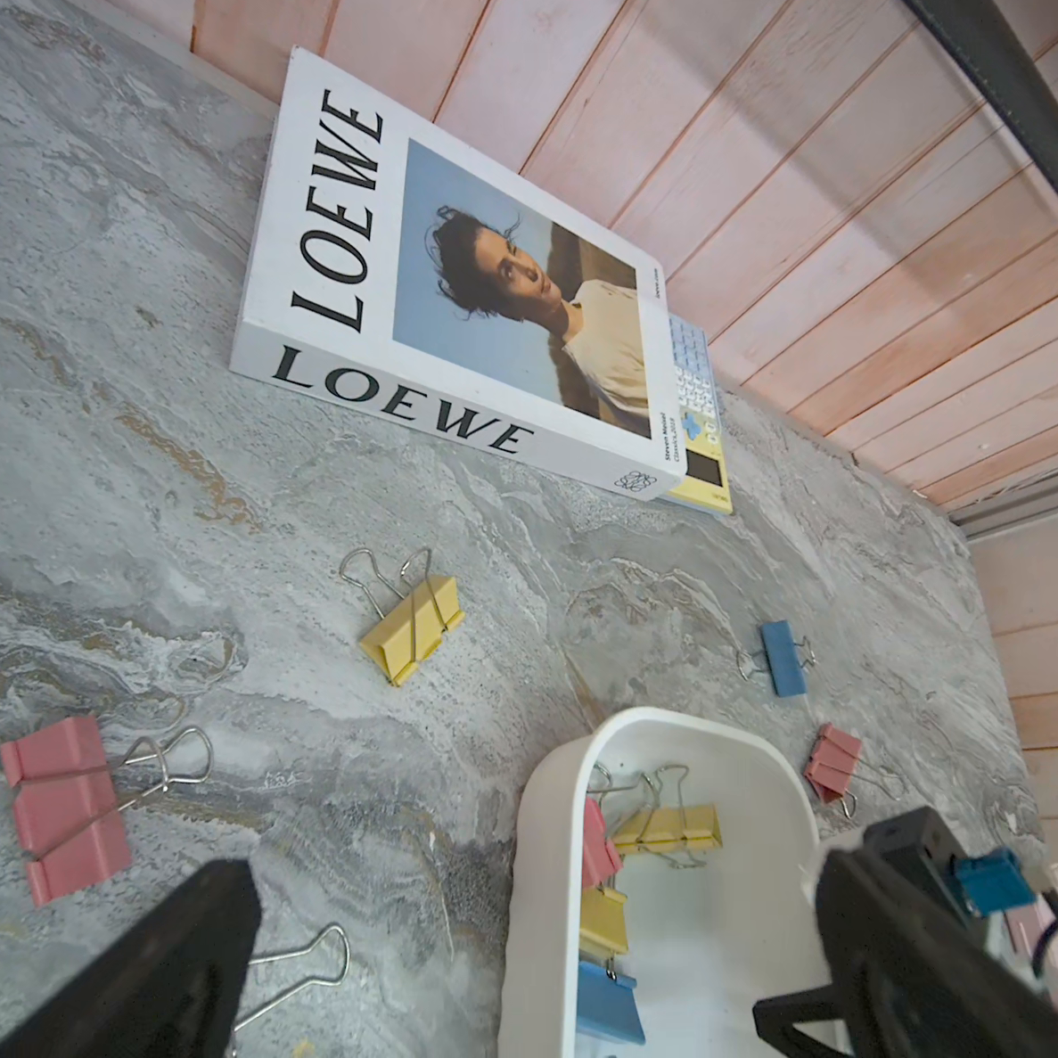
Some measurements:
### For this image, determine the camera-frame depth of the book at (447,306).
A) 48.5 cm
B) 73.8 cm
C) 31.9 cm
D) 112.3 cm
C

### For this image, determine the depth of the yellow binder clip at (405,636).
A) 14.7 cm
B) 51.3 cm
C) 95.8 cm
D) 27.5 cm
D

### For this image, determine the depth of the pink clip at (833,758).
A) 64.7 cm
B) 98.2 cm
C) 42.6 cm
C

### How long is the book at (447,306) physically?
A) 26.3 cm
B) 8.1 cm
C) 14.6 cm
A

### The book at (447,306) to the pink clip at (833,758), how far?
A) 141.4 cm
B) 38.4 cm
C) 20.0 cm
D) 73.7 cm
B

